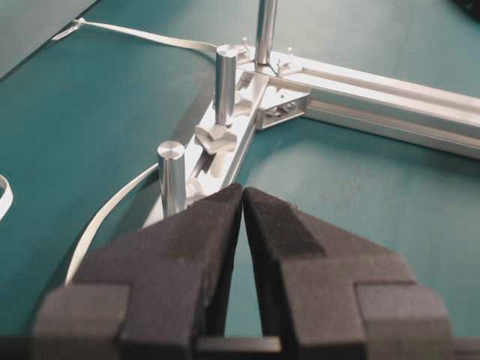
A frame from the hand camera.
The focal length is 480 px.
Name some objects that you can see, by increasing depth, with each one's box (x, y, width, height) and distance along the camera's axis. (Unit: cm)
white flat strap: [65, 164, 93, 120]; 27.2 cm
white flat strap: [52, 18, 166, 34]; 42.3 cm

